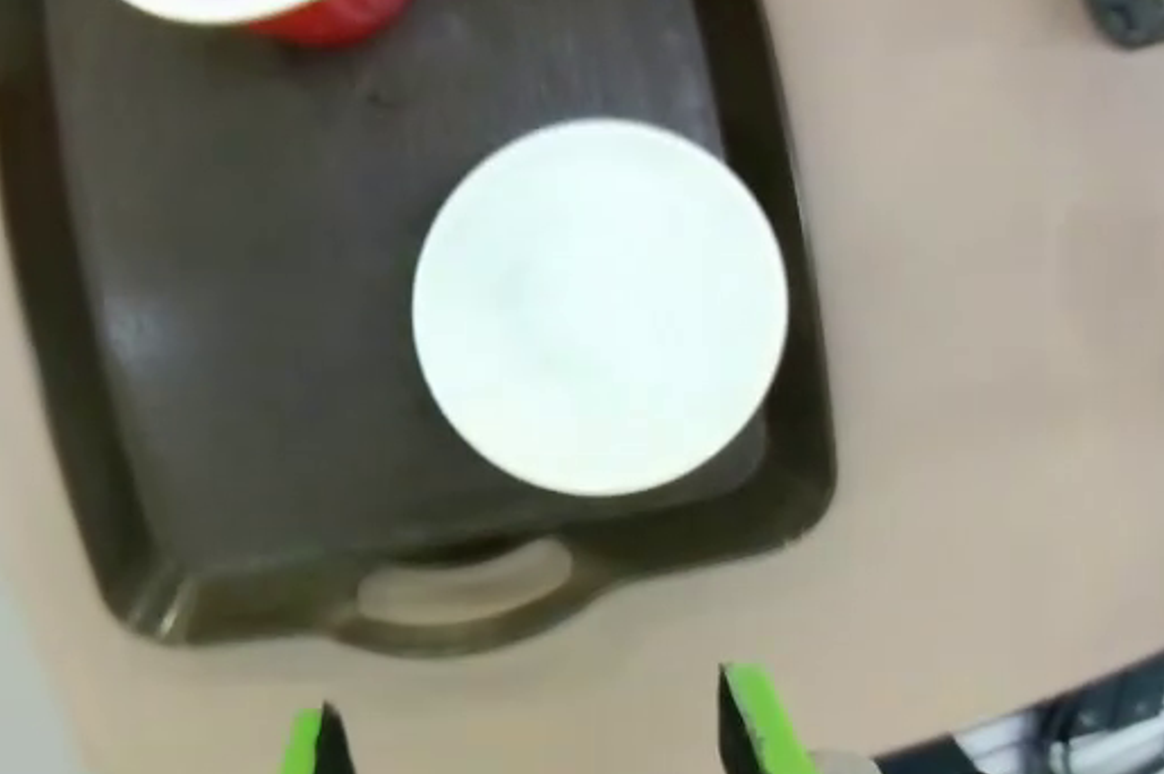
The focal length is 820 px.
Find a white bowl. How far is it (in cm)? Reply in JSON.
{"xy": [601, 302], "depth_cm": 24.2}
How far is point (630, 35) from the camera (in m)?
0.276
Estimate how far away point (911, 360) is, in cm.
29.8
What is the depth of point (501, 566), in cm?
31.0
